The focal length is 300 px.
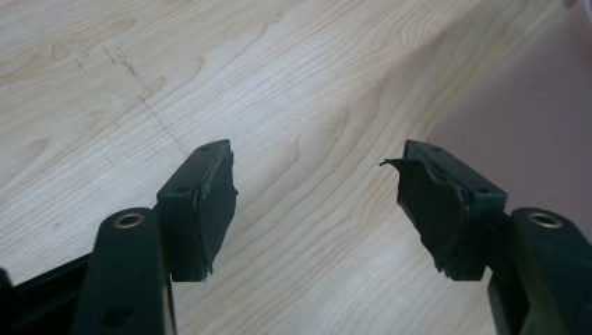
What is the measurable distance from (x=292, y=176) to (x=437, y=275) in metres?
0.119

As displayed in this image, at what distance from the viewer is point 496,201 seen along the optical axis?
7.3 cm

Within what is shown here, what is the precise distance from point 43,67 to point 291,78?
0.563 feet

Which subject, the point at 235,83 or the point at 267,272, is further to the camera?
the point at 235,83

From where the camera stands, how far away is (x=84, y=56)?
0.213 m

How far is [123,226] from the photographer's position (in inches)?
2.76

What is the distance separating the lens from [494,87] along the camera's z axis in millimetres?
168

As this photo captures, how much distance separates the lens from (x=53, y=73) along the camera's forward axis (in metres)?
0.205

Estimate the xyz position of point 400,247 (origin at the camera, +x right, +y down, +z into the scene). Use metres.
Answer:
(0.072, 0.055, 0.205)

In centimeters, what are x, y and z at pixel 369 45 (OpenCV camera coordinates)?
(6.6, -10.7, 26.5)

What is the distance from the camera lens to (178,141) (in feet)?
0.667

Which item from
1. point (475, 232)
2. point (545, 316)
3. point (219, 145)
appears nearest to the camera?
point (545, 316)

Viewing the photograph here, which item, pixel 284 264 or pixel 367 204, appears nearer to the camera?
pixel 284 264

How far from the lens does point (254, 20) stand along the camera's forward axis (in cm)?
25.2

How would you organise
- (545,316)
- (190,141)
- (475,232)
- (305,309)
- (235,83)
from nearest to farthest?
(545,316) < (475,232) < (305,309) < (190,141) < (235,83)

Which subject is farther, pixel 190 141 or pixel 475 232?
pixel 190 141

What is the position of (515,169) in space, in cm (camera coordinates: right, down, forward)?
(13.5, 0.2, 18.3)

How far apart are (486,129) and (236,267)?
0.175m

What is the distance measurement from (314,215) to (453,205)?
0.128 meters

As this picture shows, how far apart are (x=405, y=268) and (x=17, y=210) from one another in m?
0.239

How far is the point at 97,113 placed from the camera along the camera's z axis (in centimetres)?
20.0

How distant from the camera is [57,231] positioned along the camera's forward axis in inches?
6.78

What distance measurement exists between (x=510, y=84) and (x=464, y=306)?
14.2 centimetres
